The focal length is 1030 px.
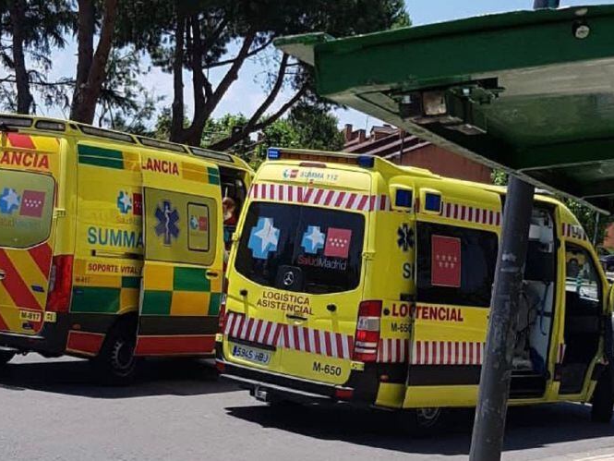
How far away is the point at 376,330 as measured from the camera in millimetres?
8851

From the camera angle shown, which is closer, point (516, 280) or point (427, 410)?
point (516, 280)

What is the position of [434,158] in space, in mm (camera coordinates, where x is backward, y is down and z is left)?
(-66858, -4685, -8289)

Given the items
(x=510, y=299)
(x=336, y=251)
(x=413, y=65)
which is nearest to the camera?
(x=413, y=65)

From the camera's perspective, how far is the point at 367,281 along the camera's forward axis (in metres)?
8.88

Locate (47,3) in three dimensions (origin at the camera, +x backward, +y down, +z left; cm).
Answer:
(-2958, -645, 736)

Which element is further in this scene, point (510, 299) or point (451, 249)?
point (451, 249)

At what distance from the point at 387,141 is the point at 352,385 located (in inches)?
2722

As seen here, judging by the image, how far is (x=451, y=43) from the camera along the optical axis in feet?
9.35

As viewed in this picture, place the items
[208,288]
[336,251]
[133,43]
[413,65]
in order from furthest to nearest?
1. [133,43]
2. [208,288]
3. [336,251]
4. [413,65]

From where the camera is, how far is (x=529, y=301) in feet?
35.1

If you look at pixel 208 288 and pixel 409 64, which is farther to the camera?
pixel 208 288

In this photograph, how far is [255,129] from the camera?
27.4 metres

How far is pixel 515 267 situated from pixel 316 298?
416cm

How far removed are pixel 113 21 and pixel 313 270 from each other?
46.7ft

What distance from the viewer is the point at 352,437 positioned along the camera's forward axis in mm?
9475

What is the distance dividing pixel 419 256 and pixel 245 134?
18606mm

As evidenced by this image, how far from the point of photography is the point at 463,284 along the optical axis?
962 centimetres

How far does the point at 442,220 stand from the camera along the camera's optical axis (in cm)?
944

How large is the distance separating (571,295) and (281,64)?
18.1 metres

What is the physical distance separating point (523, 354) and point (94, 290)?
4.42 metres

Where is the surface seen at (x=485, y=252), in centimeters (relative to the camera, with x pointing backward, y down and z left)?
(-990, 21, -172)

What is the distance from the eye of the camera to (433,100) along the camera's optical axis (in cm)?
308
